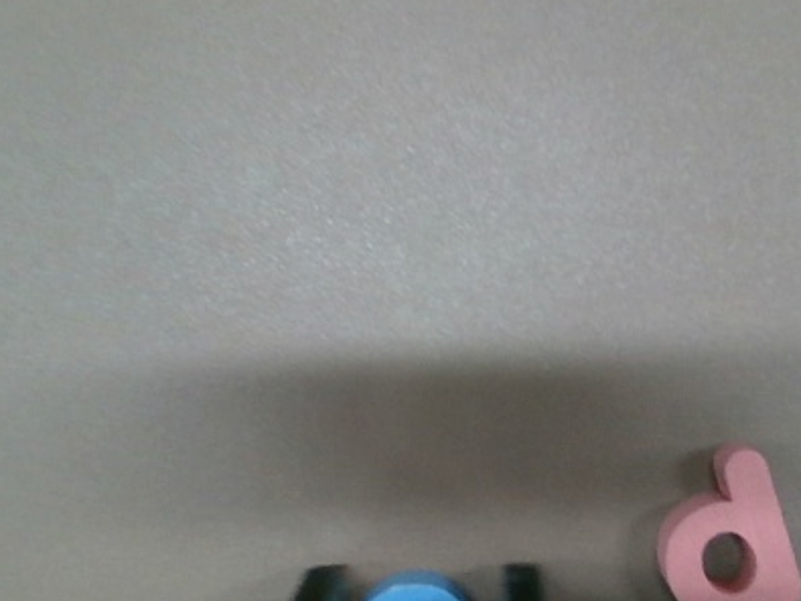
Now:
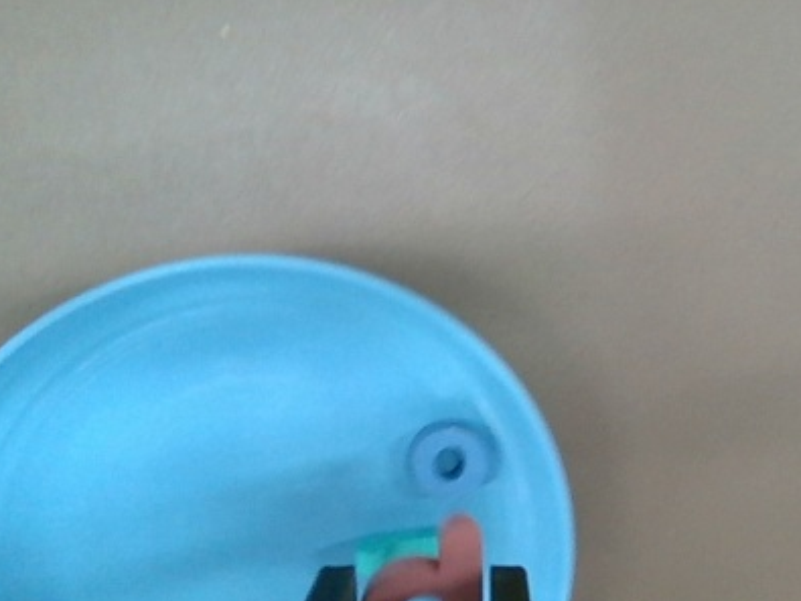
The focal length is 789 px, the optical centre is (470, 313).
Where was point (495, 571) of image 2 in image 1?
on the gripper
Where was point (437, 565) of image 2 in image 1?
moved
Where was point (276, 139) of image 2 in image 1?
out of view
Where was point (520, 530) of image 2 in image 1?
out of view
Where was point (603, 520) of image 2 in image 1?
out of view
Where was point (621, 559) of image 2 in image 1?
out of view
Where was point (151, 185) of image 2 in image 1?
out of view
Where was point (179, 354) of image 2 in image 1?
out of view
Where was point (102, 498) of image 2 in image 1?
out of view
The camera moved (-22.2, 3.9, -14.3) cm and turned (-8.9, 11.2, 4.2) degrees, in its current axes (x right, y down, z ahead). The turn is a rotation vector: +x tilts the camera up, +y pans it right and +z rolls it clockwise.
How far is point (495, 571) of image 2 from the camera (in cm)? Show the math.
Match in image 1: it moves with the camera, so can't triangulate
Depth ≈ 15.7 cm
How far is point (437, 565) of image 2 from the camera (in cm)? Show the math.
Match in image 1: it moved, so can't triangulate
Depth ≈ 16.3 cm
